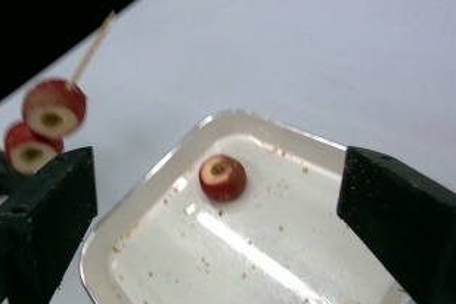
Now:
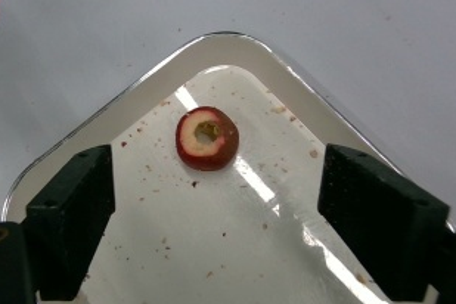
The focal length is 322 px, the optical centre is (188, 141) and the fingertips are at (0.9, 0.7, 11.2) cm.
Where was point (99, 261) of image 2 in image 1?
[154, 289]
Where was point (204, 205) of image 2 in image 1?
[230, 226]
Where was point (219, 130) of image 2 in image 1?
[227, 164]
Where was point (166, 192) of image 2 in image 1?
[200, 225]
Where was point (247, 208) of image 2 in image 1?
[264, 220]
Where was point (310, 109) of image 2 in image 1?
[292, 140]
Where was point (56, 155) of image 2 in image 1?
[112, 221]
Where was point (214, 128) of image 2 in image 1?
[224, 164]
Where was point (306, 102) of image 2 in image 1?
[290, 139]
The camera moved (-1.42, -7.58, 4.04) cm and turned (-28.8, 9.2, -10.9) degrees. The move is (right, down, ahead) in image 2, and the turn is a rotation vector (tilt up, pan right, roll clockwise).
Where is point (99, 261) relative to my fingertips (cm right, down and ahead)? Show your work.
Match in image 1: (154, 289)
Lens distortion: small
Corrected for the turn = (154, 289) rotated by (28.8, -9.2, 10.9) degrees = (94, 107)
Disparity in y = 107 - 261 = -154 px
Pixels from centre = 107 - 141 = -34 px
Depth = (focal length * move down - pixels from centre * move ahead) / disparity = (322 * (-7.58) - (-34) * 4.04) / (-154) = (-2440.76 - (-137.36)) / (-154) = -2303.4 / (-154) = 15.0 cm
Right of the camera = (x - centre x) * depth / focal length = (99 - 188) * 15.0 / 322 = -4.1 cm
Down from the camera = (y - centre y) * depth / focal length = (261 - 141) * 15.0 / 322 = 5.6 cm
Offset = (right, down, depth) - fingertips = (-4.1, 5.6, 15.0) - (0.9, 0.7, 11.2) = (-5.0, 4.9, 3.8) cm
Between the fingers? no
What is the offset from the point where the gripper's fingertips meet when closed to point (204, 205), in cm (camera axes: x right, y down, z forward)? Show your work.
Match in image 1: (230, 226)
Lens distortion: small
Corrected for the turn = (230, 226) rotated by (28.8, -9.2, 10.9) degrees = (176, 63)
Disparity in y = 63 - 205 = -142 px
Pixels from centre = 63 - 141 = -78 px
Depth = (focal length * move down - pixels from centre * move ahead) / disparity = (322 * (-7.58) - (-78) * 4.04) / (-142) = (-2440.76 - (-315.12)) / (-142) = -2125.64 / (-142) = 15.0 cm
Right of the camera = (x - centre x) * depth / focal length = (204 - 188) * 15.0 / 322 = 0.7 cm
Down from the camera = (y - centre y) * depth / focal length = (205 - 141) * 15.0 / 322 = 3.0 cm
Offset = (right, down, depth) - fingertips = (0.7, 3.0, 15.0) - (0.9, 0.7, 11.2) = (-0.2, 2.3, 3.8) cm
Between the fingers? no
